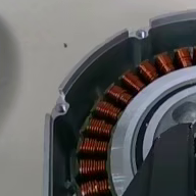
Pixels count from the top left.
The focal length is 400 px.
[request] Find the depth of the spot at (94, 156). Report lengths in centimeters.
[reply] About 10.7 cm from the camera.
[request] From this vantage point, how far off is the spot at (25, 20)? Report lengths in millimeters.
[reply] Estimated at 165 mm.
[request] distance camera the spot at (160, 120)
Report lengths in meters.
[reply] Maybe 0.107 m.
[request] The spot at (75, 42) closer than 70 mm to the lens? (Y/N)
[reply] N
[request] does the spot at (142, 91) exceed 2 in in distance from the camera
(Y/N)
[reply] Y
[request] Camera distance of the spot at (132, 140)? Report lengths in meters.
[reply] It's 0.106 m away.
